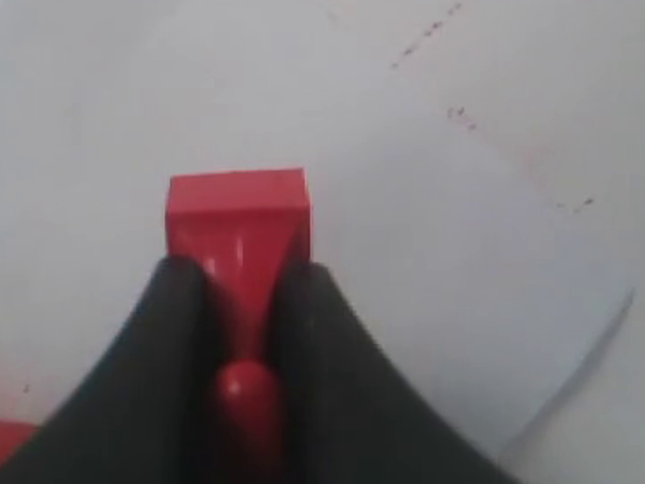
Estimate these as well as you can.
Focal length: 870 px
The camera is separated from the red stamp near 238,220 by 11.4 centimeters.
The white paper near 85,103 and the spot at 0,374 are 5.7 centimeters apart.
The white paper near 85,103 has a depth from the camera of 16.5 centimeters.
Given the spot at 362,123 and the spot at 208,413, the farther one from the lens is the spot at 362,123.
The distance from the red stamp near 238,220 to the spot at 208,413 is 3.3 centimeters.
The estimated depth of the spot at 0,374 from the camera is 17.4 centimeters.
The spot at 514,174 and the spot at 617,55 sit about 3.2 centimeters from each other.
